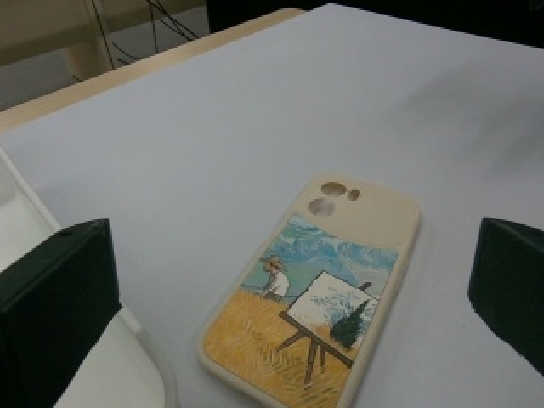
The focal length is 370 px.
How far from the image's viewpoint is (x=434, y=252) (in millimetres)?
248

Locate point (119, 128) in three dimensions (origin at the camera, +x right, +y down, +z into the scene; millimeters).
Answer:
(-153, -76, 367)

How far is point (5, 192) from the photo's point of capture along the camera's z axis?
10.90 inches

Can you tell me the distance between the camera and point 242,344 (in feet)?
0.64

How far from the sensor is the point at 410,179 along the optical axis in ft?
1.00

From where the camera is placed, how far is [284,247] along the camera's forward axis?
0.25 metres

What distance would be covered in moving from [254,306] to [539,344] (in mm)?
159

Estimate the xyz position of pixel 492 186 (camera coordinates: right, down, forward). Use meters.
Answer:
(0.176, -0.014, 0.298)

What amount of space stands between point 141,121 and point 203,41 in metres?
0.27

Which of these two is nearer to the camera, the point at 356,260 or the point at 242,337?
the point at 242,337

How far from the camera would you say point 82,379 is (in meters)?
0.18

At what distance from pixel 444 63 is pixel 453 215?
0.28 m

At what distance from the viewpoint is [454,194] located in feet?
0.95

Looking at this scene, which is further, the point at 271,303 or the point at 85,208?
the point at 85,208

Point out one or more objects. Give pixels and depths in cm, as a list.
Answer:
- case (315, 294): 22.3 cm

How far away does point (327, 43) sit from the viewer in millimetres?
528

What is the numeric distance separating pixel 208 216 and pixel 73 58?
1.95 m

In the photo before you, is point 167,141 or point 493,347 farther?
point 167,141
